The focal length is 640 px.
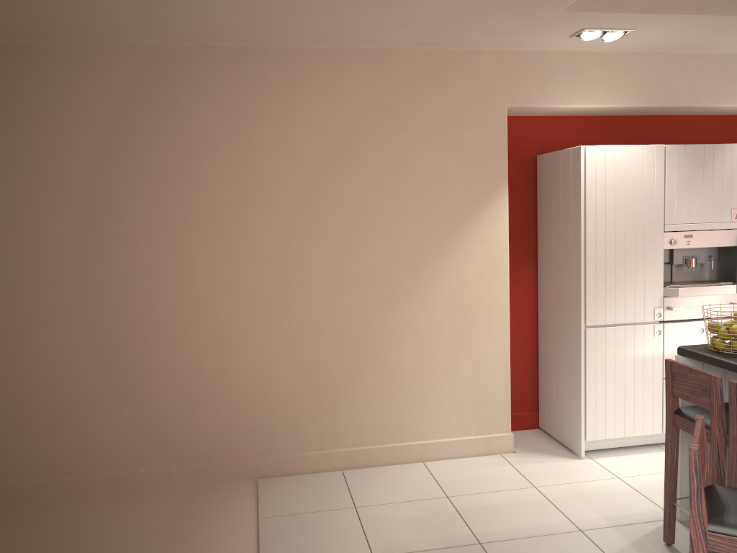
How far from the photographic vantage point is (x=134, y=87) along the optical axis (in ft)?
13.8

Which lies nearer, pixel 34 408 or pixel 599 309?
pixel 34 408

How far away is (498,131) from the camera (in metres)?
4.66

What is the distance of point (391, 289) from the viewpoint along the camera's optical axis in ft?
15.1

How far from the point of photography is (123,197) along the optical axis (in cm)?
424

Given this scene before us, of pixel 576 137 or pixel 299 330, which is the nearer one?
pixel 299 330

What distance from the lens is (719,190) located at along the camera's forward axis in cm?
468

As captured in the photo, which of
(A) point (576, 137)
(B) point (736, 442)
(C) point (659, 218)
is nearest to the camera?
(B) point (736, 442)

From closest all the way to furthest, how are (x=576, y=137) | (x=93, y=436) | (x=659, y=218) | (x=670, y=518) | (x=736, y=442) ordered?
1. (x=736, y=442)
2. (x=670, y=518)
3. (x=93, y=436)
4. (x=659, y=218)
5. (x=576, y=137)

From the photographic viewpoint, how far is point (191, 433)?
4447 millimetres

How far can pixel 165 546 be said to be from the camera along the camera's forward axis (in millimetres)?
3652

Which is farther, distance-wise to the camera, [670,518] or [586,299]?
[586,299]

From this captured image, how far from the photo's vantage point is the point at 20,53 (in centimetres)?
406

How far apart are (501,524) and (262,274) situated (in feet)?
7.29

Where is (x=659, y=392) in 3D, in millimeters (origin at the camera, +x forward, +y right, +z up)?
(4733, 2159, -885)

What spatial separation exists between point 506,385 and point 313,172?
2146 millimetres

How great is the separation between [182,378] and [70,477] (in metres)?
0.98

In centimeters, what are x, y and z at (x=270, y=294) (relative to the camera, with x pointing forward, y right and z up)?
(446, -69, -15)

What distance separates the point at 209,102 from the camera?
169 inches

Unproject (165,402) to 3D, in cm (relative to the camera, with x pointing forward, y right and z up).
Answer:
(440, -140, -90)

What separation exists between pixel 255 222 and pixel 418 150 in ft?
4.16

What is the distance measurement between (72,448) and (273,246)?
6.30 ft

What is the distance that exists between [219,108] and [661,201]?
319 cm
